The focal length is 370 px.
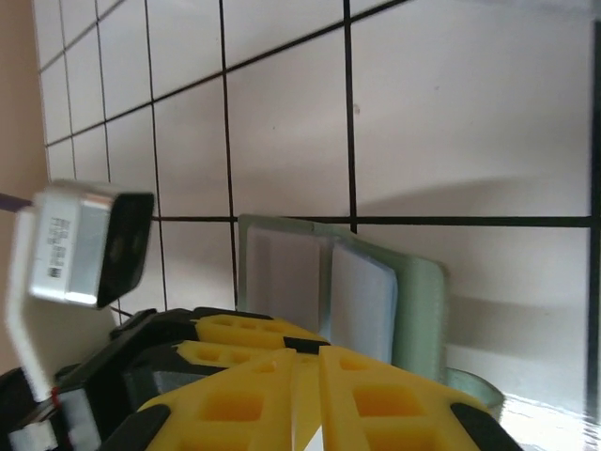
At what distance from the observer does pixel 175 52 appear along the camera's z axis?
0.940ft

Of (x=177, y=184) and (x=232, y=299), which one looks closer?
(x=232, y=299)

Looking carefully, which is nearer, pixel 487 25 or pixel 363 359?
pixel 363 359

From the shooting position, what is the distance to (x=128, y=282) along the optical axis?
0.486 ft

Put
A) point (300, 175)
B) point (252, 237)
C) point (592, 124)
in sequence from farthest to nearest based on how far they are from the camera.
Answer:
point (252, 237), point (300, 175), point (592, 124)

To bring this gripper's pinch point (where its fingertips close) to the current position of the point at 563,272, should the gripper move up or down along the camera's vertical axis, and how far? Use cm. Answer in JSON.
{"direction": "up", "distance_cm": 1.9}

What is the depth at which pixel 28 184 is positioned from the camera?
1.788ft

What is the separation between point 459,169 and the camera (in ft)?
0.510

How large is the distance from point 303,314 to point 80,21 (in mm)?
409

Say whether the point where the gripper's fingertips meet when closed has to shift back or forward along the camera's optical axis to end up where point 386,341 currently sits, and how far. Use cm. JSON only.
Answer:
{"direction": "forward", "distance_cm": 7.4}

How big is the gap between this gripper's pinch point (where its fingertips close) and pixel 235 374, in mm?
25

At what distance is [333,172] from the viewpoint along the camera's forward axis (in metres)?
0.198

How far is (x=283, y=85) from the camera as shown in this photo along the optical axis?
0.708 ft

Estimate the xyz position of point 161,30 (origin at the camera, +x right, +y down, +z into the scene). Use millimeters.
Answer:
(-111, -160, 296)

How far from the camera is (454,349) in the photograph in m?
0.162

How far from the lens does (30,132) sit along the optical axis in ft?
1.794

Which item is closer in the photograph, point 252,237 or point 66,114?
point 252,237

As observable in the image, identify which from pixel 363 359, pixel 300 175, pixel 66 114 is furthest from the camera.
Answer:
pixel 66 114

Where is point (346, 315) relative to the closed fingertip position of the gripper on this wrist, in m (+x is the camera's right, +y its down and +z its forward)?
(0.021, 0.009, 0.096)

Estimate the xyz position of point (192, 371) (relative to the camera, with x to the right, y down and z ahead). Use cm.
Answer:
(-3.6, 4.7, 12.2)

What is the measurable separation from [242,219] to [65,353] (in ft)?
0.439

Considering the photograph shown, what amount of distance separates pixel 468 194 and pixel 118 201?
136 mm

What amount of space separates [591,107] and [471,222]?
0.182 ft

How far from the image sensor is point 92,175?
413 mm

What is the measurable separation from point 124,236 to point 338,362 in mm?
99

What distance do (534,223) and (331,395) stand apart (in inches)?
4.51

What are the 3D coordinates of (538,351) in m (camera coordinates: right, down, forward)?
(0.092, 0.047, 0.142)
